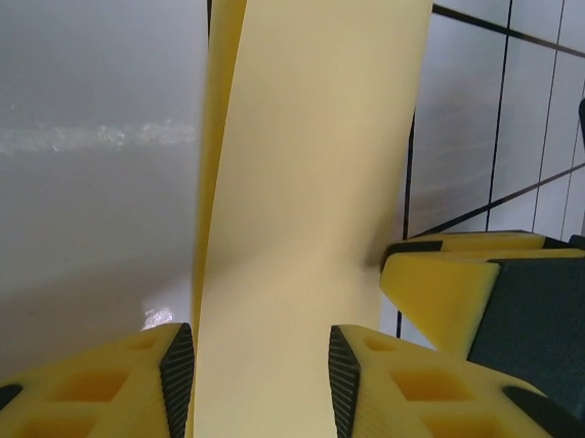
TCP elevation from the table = 2.3 cm
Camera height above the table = 8.6 cm
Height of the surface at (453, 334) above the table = 4.0 cm
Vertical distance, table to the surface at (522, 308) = 5.5 cm
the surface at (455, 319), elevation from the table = 4.0 cm
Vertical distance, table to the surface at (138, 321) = 0.0 cm
